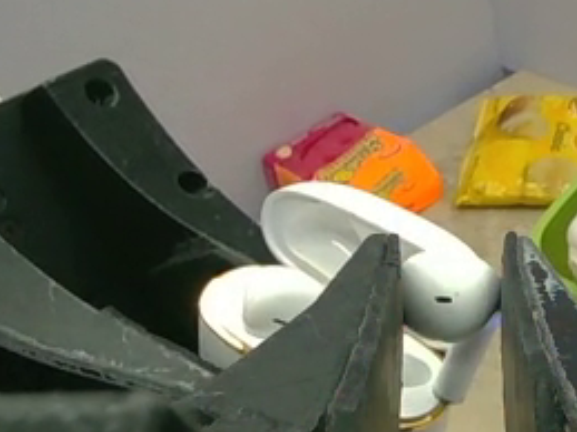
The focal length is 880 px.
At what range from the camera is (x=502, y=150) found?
0.825m

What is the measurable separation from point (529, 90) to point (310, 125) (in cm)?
25.4

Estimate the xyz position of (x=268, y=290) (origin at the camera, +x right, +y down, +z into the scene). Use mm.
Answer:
(-3, 14, 173)

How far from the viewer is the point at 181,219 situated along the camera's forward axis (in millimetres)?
206

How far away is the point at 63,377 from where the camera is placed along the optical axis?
0.583ft

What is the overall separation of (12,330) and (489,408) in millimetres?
489

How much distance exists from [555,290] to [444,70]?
0.918 meters

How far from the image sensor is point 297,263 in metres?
0.182

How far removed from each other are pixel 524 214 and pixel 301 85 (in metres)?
0.272

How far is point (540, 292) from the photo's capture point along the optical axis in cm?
10.9

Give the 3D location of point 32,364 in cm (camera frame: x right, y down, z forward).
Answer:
(-4.7, 2.7, 17.9)

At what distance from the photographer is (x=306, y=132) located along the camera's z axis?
3.056ft

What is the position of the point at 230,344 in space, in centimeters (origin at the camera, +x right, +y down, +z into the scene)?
(-1.0, 2.4, 17.1)

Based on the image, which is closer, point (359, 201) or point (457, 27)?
point (359, 201)

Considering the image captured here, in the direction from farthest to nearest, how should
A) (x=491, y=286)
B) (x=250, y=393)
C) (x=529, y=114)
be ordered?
1. (x=529, y=114)
2. (x=491, y=286)
3. (x=250, y=393)

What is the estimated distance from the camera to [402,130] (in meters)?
0.995

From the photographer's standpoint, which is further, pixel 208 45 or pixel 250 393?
pixel 208 45

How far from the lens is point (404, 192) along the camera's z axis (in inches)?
32.10

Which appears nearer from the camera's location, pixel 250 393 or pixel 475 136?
pixel 250 393

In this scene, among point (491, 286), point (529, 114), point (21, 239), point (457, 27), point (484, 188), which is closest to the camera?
point (491, 286)

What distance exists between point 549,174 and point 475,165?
0.252 ft

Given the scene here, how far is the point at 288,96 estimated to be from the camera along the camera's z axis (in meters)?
0.904

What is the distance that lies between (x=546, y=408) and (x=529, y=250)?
0.057 metres
